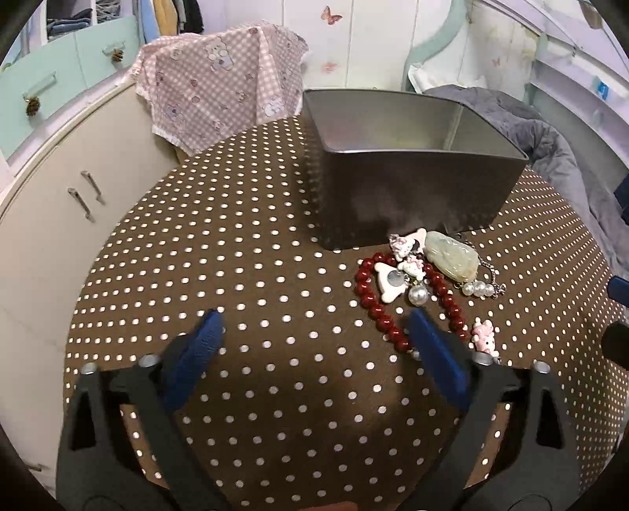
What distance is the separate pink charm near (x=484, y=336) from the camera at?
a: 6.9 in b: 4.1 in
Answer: b
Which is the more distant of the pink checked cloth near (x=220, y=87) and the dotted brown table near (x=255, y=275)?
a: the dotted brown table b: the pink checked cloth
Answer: b
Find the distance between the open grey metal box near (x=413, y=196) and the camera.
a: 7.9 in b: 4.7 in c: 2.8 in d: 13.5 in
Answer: b
